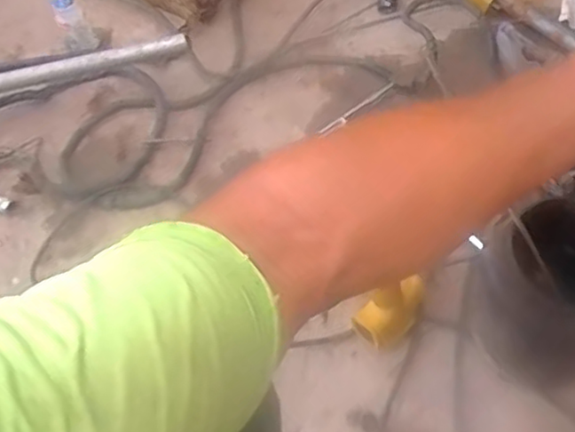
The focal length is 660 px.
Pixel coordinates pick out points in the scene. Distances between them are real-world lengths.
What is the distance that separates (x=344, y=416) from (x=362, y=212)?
436 millimetres

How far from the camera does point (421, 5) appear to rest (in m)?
0.988

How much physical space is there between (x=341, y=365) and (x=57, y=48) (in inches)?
27.89

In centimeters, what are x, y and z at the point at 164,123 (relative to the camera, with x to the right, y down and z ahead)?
(-17.4, -13.6, 97.8)

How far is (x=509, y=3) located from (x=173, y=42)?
1.669ft

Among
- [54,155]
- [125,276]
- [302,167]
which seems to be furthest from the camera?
[54,155]

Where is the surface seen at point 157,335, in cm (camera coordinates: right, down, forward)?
(-4.3, 4.0, 24.0)

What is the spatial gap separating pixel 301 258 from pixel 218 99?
2.278 feet

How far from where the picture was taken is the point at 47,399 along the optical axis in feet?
0.719

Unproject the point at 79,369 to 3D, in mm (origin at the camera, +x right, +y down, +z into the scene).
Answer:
(-65, 48, 228)

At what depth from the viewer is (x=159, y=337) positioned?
241 mm

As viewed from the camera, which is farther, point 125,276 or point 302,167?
point 302,167

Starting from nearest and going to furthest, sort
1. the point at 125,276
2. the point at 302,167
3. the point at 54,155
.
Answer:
the point at 125,276 → the point at 302,167 → the point at 54,155

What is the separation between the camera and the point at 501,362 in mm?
680

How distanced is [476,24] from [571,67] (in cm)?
62.5

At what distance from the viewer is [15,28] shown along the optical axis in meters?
1.138

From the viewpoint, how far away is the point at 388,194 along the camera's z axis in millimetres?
335

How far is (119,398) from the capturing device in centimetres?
22.5

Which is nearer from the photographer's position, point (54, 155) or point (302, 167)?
point (302, 167)

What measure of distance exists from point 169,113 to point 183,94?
3.5 cm

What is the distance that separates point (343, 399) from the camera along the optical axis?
0.723 m

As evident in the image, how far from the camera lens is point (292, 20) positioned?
103.2cm
